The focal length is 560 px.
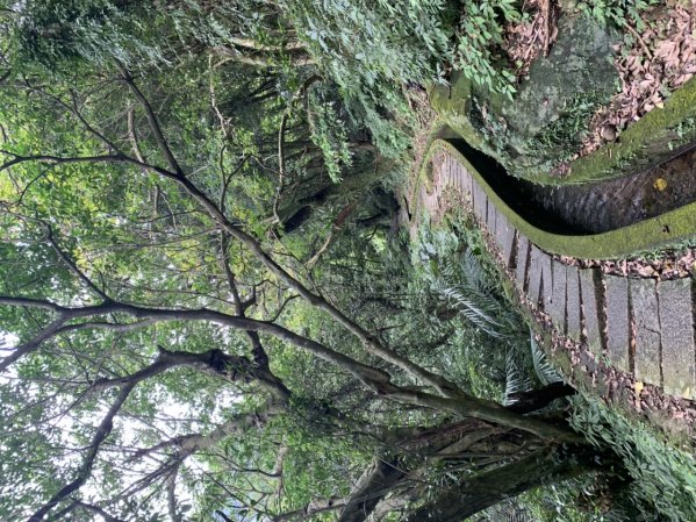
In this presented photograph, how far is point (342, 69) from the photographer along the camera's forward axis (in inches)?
237

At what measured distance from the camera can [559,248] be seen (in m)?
3.26

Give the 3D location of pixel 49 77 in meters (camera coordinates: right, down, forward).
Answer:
(-3.87, -2.38, 7.20)

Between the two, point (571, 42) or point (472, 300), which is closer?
point (571, 42)

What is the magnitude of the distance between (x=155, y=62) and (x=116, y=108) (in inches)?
88.2

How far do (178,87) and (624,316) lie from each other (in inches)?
303

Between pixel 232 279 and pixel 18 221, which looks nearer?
pixel 232 279

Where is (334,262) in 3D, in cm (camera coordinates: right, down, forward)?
(-28, 2, 1134)

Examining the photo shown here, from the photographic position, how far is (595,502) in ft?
13.3

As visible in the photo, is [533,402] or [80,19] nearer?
[533,402]

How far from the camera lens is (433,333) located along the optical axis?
340 inches

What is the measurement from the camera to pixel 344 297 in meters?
10.7

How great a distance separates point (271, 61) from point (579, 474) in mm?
5250

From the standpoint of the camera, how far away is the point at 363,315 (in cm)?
1054

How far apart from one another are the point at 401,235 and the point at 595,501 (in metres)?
6.22

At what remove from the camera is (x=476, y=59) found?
146 inches

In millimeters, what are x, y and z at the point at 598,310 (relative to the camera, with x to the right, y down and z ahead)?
(1364, 272, 3018)

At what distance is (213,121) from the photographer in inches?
358

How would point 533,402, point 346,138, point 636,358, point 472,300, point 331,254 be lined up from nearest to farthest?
point 636,358, point 533,402, point 472,300, point 346,138, point 331,254

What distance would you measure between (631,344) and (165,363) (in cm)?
336

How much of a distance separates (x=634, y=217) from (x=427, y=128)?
3.80m

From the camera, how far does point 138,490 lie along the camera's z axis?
4.49m

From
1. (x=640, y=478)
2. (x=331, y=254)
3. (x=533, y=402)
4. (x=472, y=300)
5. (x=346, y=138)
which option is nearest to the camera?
(x=640, y=478)
